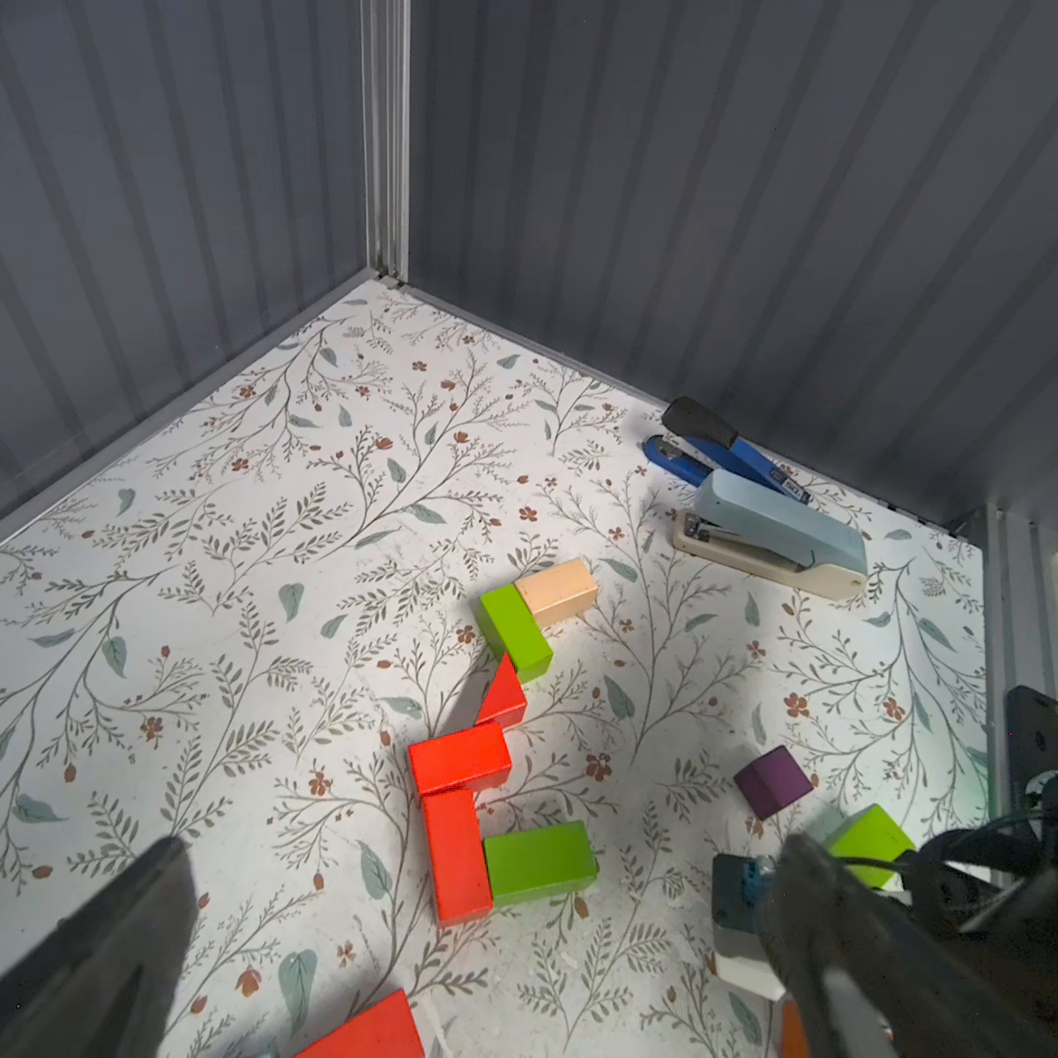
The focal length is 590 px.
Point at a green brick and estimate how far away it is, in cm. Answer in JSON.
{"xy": [865, 835], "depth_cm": 35.8}
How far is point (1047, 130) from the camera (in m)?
0.423
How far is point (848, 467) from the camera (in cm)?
64.8
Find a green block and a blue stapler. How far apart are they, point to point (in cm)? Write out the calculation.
Green block: pixel (542, 861), depth ≈ 33.1 cm
Blue stapler: pixel (741, 526), depth ≈ 48.3 cm
Gap across the image ≈ 25.0 cm
Depth gap = 48.3 − 33.1 = 15.2 cm
Total distance = √(gap across the image² + depth gap²) = √(25.0² + 15.2²) = 29.3 cm
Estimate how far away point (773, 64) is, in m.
0.476
